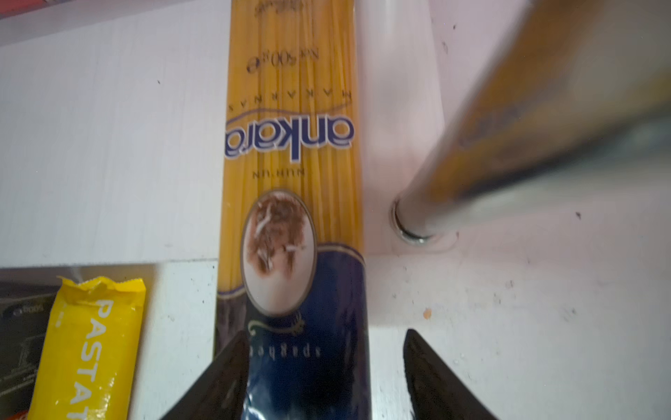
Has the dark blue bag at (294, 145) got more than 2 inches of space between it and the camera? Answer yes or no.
yes

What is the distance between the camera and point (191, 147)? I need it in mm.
178

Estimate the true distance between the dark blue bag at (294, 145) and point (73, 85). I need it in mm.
235

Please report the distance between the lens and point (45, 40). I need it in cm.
22.6

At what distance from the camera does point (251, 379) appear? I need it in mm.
105

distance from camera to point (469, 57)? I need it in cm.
21.0

